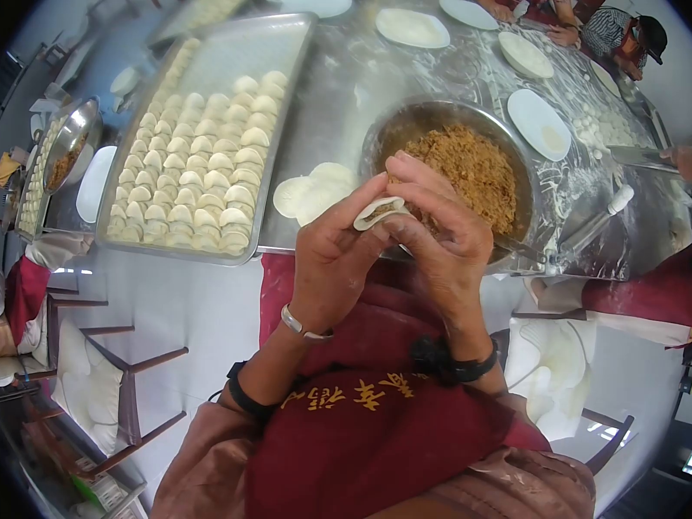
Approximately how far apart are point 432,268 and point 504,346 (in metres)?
0.552

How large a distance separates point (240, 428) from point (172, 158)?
443 millimetres

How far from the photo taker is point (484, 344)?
0.250m

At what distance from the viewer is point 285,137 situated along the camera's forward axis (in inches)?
15.82

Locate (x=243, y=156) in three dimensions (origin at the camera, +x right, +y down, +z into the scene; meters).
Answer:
(-0.171, -0.170, 0.395)

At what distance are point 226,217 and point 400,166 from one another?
28.6 cm

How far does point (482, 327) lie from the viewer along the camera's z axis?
9.39 inches

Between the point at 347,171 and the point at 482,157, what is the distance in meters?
0.210

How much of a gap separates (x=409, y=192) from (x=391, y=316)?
0.776 ft

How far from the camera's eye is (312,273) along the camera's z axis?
0.204 m

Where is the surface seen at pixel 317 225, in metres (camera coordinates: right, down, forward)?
(-0.022, -0.026, 0.206)

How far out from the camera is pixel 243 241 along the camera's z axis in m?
0.382

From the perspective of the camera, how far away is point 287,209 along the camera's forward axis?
15.80 inches

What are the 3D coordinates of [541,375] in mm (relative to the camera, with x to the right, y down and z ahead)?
(475, 288, 476)

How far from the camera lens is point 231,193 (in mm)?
386

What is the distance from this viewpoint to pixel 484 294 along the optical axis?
1146mm

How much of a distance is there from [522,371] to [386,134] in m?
0.585

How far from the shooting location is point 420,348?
0.291m
